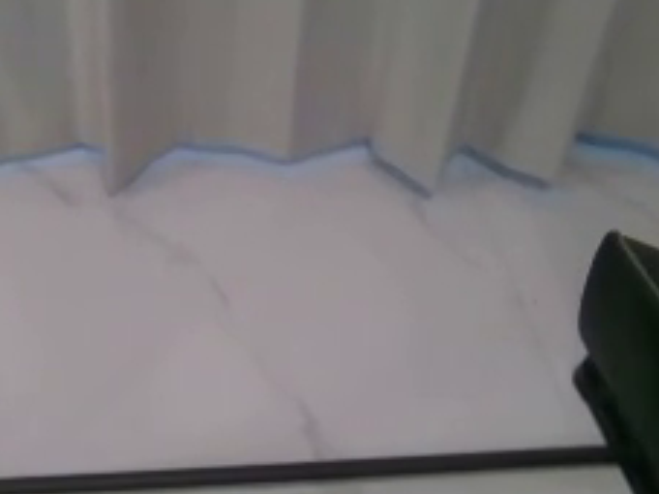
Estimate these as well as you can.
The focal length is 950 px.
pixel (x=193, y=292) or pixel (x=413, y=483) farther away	Pixel (x=193, y=292)
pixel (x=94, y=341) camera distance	107.7 cm
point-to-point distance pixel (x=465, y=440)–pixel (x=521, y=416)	7.6 cm
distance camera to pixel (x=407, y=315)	118.4 cm
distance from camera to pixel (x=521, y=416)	108.1 cm
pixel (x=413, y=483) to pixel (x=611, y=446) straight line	21.4 cm
